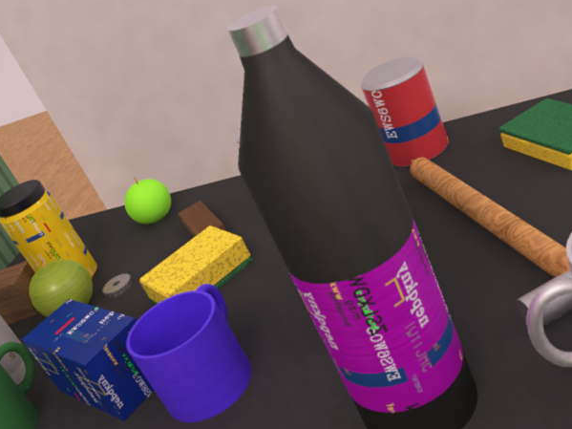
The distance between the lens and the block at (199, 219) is 922 mm.
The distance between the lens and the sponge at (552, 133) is 742 mm.
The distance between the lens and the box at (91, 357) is 640 mm.
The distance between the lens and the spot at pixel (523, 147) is 771 mm.
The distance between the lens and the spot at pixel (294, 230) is 427 mm.
